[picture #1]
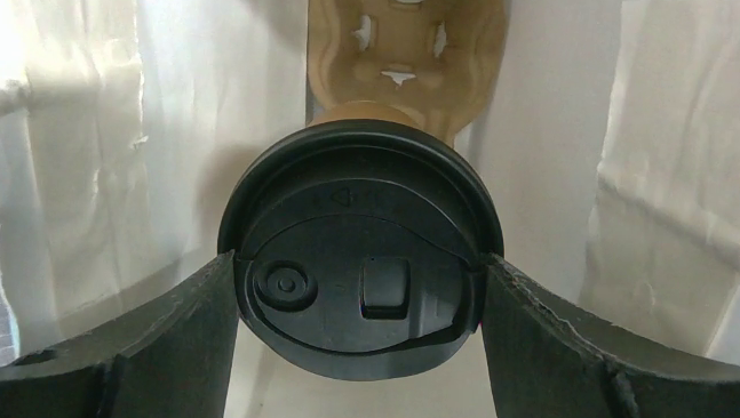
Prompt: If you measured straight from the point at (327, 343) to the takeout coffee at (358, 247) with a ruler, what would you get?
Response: 0.032m.

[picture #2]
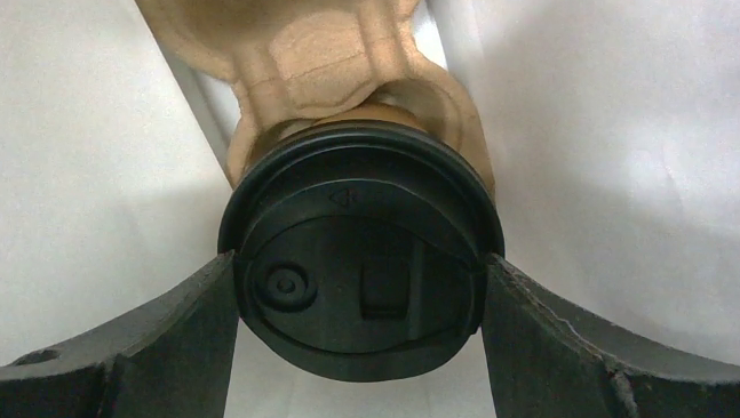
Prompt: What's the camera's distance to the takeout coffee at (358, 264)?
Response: 0.138m.

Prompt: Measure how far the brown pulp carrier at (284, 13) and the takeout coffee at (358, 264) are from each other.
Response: 0.098m.

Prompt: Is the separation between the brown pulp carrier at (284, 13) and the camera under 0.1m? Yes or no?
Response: No.

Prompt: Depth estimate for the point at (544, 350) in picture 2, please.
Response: 0.094m.

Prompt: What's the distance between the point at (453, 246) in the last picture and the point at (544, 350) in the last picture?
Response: 0.045m.

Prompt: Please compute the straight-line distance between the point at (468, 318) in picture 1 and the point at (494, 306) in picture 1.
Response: 0.013m.

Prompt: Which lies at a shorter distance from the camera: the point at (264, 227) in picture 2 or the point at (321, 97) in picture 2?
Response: The point at (264, 227) in picture 2.

